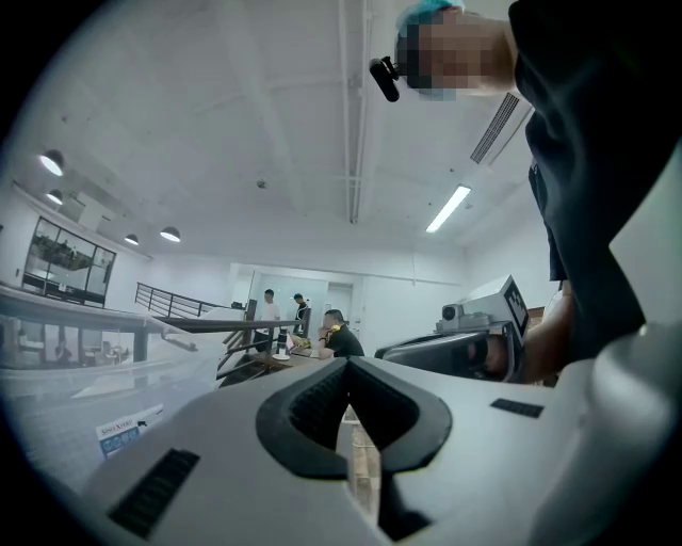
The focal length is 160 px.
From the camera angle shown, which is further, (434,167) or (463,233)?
(463,233)

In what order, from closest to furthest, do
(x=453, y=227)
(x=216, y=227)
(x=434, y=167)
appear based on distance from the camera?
(x=434, y=167), (x=453, y=227), (x=216, y=227)

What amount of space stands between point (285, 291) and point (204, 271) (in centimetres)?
274.8

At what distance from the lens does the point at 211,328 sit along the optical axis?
2.713ft

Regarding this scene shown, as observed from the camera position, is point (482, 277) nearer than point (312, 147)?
No

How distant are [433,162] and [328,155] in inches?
64.91

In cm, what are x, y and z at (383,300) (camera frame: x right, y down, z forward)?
(87.7, 57.2, 342.4)

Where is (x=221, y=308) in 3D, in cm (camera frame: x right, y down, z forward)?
(-241.8, 69.0, 270.9)

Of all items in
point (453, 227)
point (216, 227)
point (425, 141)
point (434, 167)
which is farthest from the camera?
point (216, 227)

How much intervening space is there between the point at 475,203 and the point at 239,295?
6.969 meters

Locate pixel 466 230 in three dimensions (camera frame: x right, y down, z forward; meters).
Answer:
(2.864, -1.006, 3.135)

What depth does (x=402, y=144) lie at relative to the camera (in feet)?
5.962

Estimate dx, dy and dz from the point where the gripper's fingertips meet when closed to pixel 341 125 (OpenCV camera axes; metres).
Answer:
(-0.027, -2.115, 1.641)

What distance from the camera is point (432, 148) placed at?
1739 millimetres

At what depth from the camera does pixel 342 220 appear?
3826 millimetres

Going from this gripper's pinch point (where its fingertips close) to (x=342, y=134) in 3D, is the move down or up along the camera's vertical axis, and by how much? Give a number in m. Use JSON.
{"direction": "up", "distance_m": 2.076}

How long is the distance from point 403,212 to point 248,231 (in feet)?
12.576

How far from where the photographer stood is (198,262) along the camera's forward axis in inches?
159.46

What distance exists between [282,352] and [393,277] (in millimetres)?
2799

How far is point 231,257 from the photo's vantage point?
12.123 feet

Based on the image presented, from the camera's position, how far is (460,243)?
3.496 m

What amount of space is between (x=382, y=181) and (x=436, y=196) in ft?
3.507

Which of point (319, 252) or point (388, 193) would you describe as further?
point (319, 252)

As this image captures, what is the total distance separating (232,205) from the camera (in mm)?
3671

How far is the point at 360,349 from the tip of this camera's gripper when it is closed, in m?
1.645

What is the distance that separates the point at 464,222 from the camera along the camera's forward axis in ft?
9.639

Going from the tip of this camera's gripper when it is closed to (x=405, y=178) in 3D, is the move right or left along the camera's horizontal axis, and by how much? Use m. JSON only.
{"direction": "right", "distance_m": 1.056}
